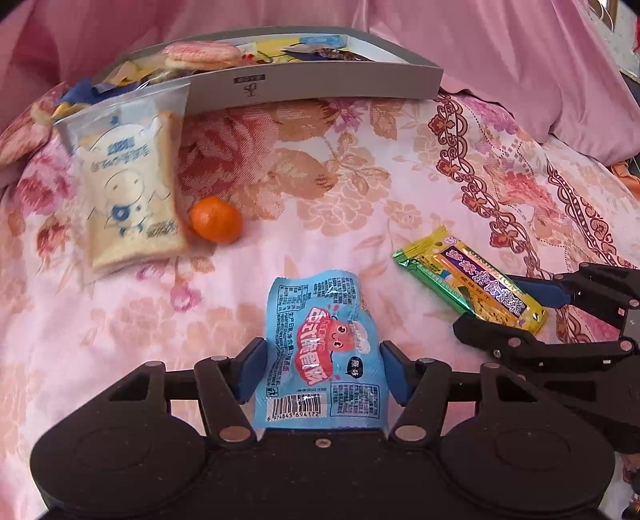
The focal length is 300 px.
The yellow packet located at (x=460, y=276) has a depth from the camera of 18 cm.
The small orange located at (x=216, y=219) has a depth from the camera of 18 cm.
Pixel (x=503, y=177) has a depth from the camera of 28 cm.
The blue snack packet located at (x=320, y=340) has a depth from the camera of 14 cm.
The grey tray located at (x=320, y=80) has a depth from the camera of 20 cm.
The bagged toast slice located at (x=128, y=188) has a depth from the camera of 16 cm.
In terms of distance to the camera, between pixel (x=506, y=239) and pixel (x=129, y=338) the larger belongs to pixel (x=506, y=239).
